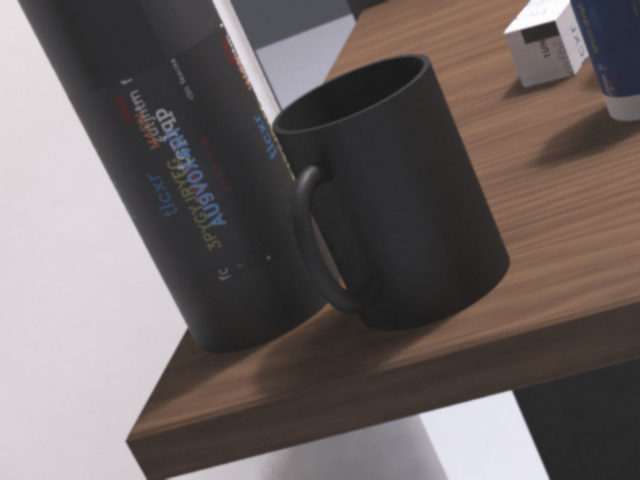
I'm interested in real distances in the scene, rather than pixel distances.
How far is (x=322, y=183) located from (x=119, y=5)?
129mm

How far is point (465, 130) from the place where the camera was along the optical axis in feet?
2.678

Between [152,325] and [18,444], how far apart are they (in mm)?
217

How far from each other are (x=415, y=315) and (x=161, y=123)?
15.4 centimetres

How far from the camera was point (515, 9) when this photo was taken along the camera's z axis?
3.404 ft

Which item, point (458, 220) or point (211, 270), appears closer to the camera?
point (458, 220)

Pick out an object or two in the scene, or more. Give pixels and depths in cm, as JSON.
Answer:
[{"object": "mug", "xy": [388, 197], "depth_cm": 56.4}]

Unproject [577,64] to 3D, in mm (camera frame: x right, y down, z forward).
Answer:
(172, -117, 828)

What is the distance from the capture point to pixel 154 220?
2.064ft

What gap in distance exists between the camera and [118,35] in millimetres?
586

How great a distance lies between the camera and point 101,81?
597 millimetres

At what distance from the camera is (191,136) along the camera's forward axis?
23.89 inches

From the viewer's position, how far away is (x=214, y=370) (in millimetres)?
643

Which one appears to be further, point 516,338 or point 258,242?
point 258,242

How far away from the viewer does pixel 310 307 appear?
651 mm

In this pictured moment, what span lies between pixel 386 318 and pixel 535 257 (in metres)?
0.079

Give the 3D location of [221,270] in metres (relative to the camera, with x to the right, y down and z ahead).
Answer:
(-0.050, 0.016, 0.631)

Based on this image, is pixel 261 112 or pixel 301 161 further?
pixel 261 112
